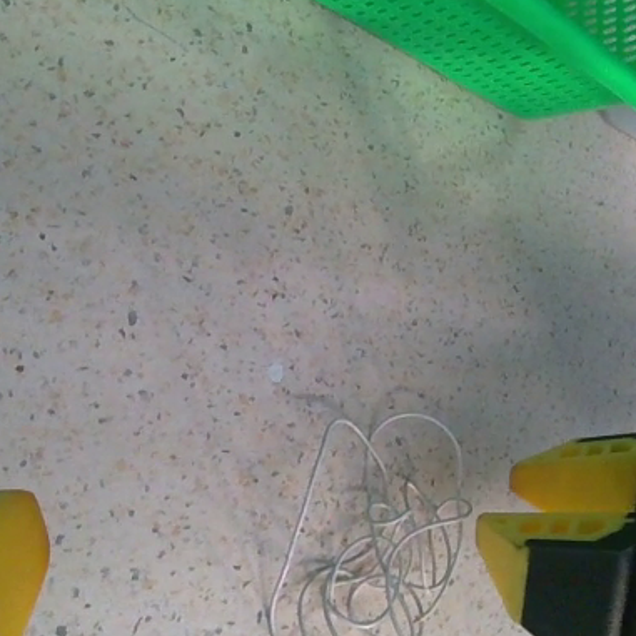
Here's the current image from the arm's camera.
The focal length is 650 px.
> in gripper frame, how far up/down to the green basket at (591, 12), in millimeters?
44 millimeters up
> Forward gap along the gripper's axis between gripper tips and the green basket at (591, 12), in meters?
0.379 meters
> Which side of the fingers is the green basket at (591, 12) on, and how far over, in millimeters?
141 millimeters to the right
